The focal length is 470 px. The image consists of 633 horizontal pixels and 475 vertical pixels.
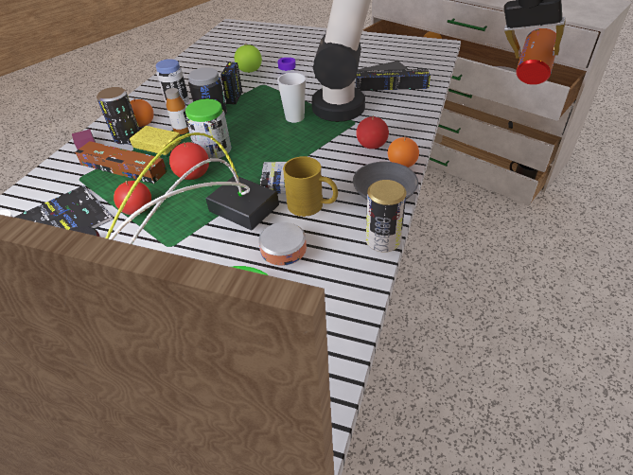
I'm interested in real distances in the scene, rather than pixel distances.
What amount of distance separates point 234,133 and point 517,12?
2.278ft

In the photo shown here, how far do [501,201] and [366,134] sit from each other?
3.500ft

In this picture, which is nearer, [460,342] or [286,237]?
[286,237]

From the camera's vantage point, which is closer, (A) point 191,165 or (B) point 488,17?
(A) point 191,165

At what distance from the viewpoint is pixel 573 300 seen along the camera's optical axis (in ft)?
5.02

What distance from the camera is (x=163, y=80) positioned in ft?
4.00

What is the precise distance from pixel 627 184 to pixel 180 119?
5.991 ft

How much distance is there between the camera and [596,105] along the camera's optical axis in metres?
2.40

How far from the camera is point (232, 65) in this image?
125.2 centimetres

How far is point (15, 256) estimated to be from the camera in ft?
1.04

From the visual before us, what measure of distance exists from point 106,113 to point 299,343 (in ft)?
3.30

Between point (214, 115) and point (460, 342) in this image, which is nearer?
point (214, 115)

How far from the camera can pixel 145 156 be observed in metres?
1.05

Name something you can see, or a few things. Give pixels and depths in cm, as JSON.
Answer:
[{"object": "cup", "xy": [292, 96], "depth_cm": 113.6}, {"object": "box", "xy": [232, 82], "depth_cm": 123.0}, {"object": "jar", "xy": [171, 78], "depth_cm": 121.2}, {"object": "can", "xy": [536, 57], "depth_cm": 102.1}]

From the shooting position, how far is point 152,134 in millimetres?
1122

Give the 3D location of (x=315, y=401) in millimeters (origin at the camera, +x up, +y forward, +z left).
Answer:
(-112, 322, 1)

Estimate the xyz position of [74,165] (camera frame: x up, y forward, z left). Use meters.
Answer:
(0.167, 1.102, 0.559)

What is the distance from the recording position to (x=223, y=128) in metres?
1.05
